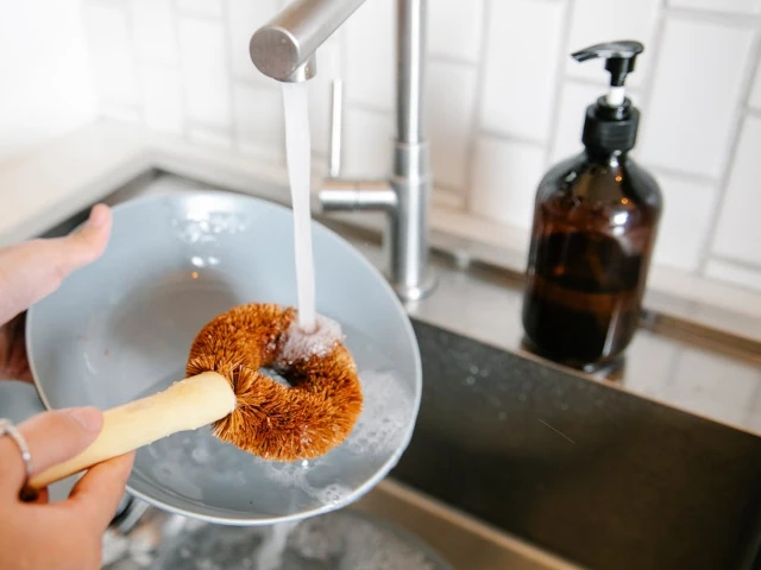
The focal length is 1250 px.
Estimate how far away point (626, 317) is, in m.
0.721
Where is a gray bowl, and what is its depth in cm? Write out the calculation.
Pixel: (158, 331)
Edges: (73, 274), (408, 438)
Apparent span = sqrt((408 - 73)^2 + (438 - 274)^2) = 373 px
Actual span ≈ 22.5 cm
Depth = focal length * actual span / apparent span = 1250 * 22.5 / 373 = 75.4 cm
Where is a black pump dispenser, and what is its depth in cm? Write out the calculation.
Pixel: (593, 232)
Edges: (572, 365), (622, 42)
Apparent span = sqrt((622 - 572)^2 + (365 - 42)^2) = 327 px
Actual span ≈ 18.7 cm
Depth = focal length * actual span / apparent span = 1250 * 18.7 / 327 = 71.5 cm
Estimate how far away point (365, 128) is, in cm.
86.3
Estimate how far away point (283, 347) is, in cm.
70.1
